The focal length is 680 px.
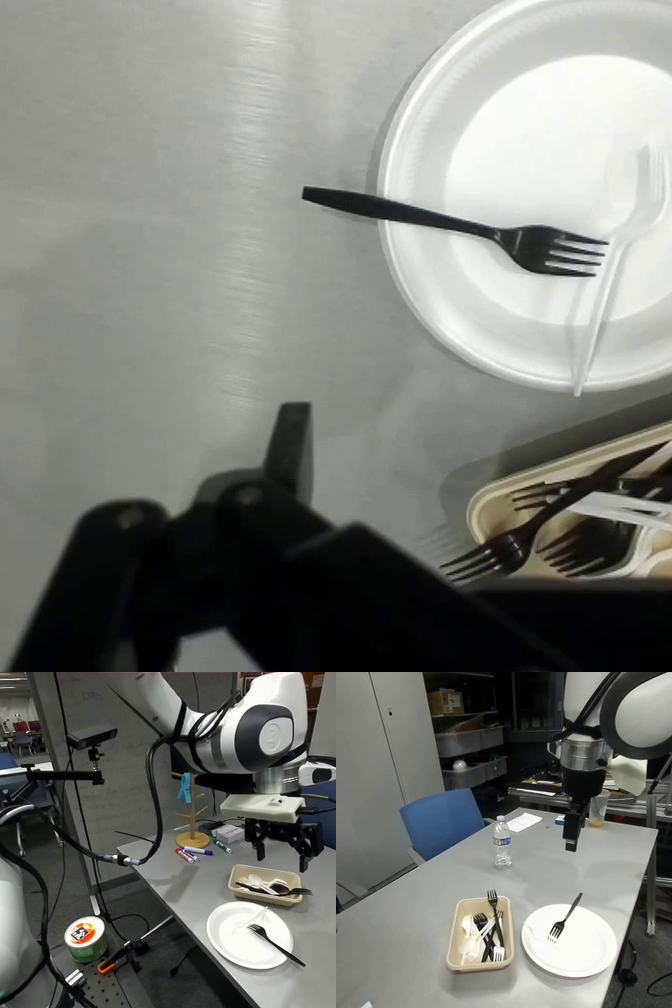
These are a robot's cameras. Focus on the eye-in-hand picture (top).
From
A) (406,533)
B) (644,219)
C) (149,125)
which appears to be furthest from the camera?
(406,533)

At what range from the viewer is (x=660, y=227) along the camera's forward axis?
38.8 cm

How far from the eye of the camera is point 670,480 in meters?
0.43

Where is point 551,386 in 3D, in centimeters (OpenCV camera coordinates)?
(13.0, 3.1, 40.9)

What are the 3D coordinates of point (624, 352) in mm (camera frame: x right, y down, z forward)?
(173, 10, 404)

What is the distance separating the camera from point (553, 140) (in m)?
0.38

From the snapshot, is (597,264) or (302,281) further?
(302,281)

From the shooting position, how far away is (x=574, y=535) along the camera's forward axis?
454 mm

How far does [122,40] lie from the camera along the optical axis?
40.7cm

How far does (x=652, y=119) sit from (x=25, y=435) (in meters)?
0.49

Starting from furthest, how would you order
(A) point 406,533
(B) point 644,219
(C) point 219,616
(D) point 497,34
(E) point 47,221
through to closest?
(A) point 406,533, (E) point 47,221, (B) point 644,219, (D) point 497,34, (C) point 219,616

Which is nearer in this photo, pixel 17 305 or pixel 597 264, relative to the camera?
pixel 597 264

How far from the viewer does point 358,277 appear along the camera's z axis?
43.8 centimetres

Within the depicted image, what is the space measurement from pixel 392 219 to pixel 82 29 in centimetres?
21.4

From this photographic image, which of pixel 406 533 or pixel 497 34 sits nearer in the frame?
pixel 497 34

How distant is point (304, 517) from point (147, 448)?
441mm

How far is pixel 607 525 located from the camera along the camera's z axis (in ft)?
1.47

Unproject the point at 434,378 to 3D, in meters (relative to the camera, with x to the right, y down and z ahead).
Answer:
(0.066, 0.028, 0.454)

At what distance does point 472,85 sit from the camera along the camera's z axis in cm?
37.3

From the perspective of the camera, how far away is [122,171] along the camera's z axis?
440 millimetres

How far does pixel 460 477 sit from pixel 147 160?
0.30 meters

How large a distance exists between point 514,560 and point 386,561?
38.0 cm

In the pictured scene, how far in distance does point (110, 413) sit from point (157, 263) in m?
0.13
